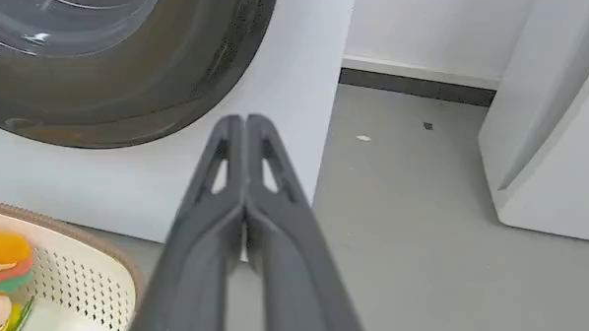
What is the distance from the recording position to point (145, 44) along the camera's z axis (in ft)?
1.419

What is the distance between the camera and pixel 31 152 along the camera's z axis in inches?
23.39

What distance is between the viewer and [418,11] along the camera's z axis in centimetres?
93.0

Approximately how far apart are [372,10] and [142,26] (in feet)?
2.029

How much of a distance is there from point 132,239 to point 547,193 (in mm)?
610

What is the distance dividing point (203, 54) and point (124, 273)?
26.6 centimetres

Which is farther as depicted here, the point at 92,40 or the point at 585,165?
the point at 585,165

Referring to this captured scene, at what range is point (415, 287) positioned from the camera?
0.738 m

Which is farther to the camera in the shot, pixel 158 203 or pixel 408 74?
pixel 408 74

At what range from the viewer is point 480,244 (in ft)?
2.643

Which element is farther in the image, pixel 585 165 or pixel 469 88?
pixel 469 88

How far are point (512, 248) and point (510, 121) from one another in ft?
0.648

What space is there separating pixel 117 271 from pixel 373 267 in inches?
14.98

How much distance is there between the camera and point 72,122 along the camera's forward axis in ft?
1.609

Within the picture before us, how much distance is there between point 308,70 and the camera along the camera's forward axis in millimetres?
459

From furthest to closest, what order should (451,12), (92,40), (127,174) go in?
(451,12) → (127,174) → (92,40)

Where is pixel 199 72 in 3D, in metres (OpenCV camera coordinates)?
(-0.086, -0.084, 0.422)

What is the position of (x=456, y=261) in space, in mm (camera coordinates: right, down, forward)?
(238, 140, 778)

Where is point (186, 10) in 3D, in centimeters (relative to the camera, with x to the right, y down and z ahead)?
(-9.1, -13.2, 39.0)

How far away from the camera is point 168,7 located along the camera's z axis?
395 millimetres

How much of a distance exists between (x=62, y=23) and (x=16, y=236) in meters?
0.257

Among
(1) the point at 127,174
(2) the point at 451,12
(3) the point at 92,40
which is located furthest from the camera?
(2) the point at 451,12

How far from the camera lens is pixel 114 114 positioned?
474 mm
